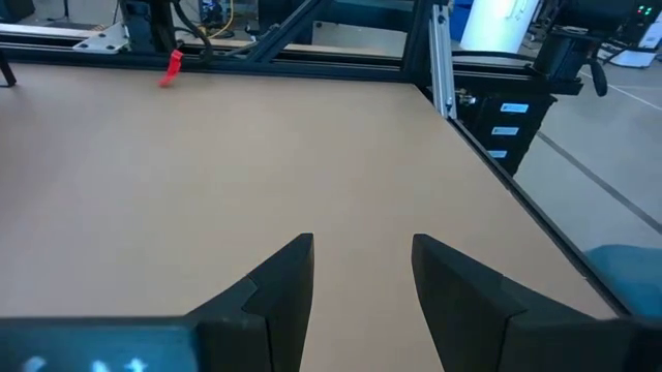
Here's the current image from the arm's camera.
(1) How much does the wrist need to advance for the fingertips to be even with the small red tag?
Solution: 34.2 centimetres
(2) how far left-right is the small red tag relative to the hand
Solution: Left by 20.9 centimetres
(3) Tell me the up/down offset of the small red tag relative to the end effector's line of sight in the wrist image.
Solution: Up by 6.2 centimetres
